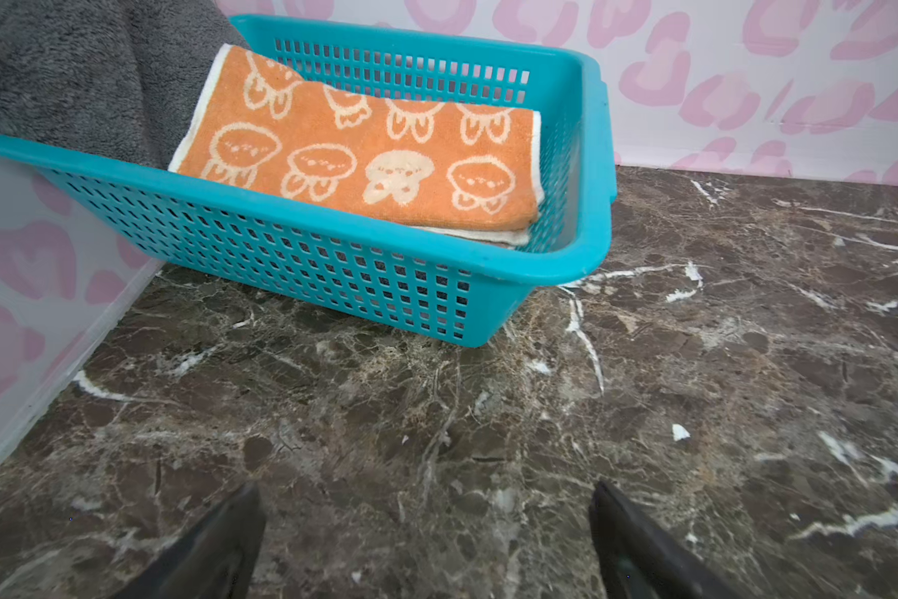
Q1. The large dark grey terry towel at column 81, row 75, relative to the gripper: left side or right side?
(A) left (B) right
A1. (A) left

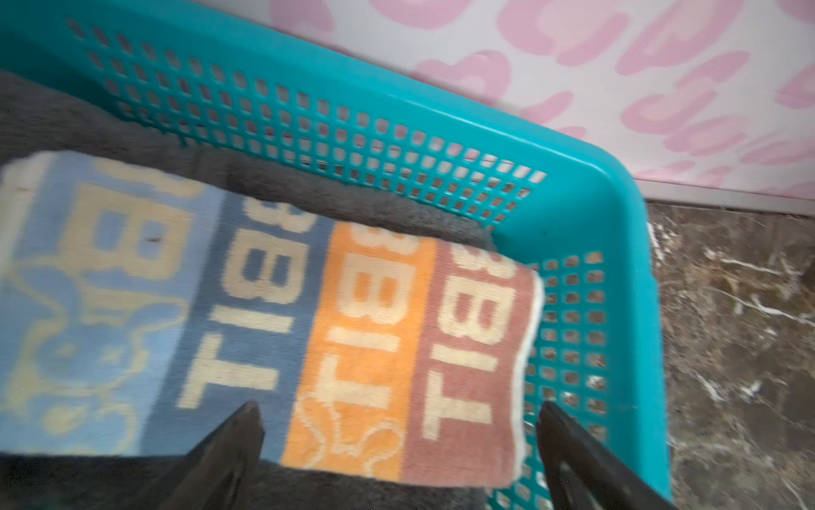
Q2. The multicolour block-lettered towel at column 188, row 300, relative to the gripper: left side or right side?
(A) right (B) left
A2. (B) left

